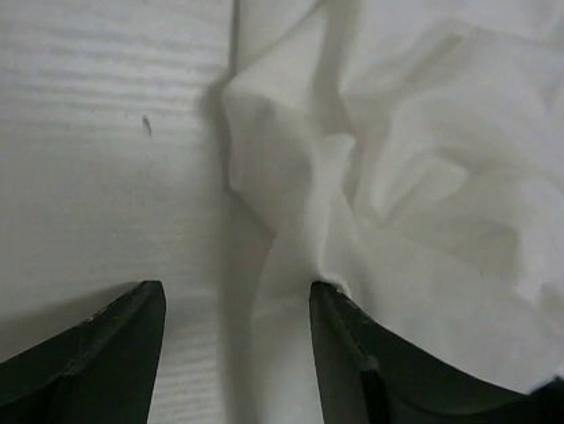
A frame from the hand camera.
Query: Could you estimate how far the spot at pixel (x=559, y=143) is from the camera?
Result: About 22.4cm.
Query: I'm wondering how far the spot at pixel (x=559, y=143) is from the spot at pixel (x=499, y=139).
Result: About 4.7cm.
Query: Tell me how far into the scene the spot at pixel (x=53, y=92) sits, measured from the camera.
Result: About 13.3cm.
